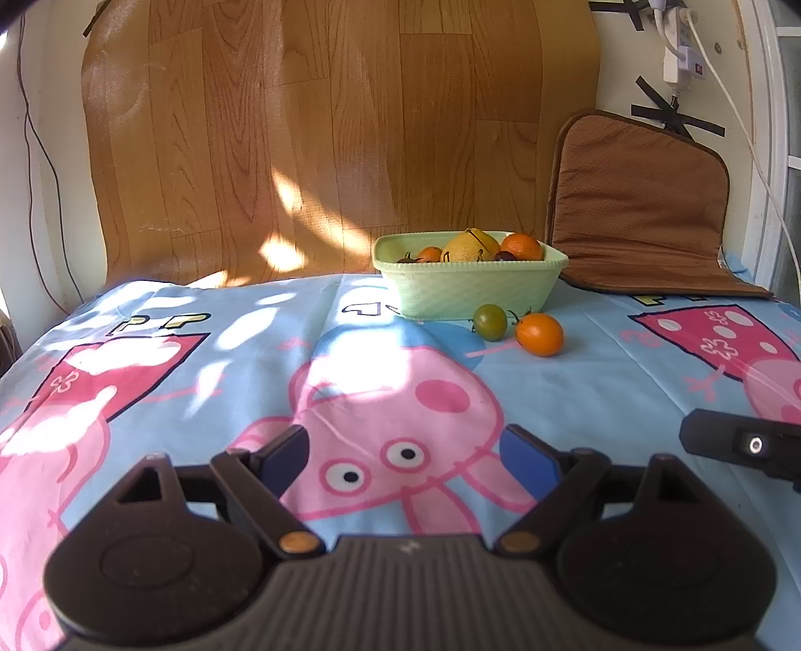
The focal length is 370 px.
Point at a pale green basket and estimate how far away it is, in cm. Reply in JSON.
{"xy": [438, 290], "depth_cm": 30.4}
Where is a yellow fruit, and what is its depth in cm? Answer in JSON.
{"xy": [471, 245], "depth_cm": 36.3}
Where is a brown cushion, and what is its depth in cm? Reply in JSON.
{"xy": [638, 195], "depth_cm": 45.0}
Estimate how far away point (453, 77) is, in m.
0.374
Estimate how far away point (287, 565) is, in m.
0.052
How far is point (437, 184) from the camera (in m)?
0.464
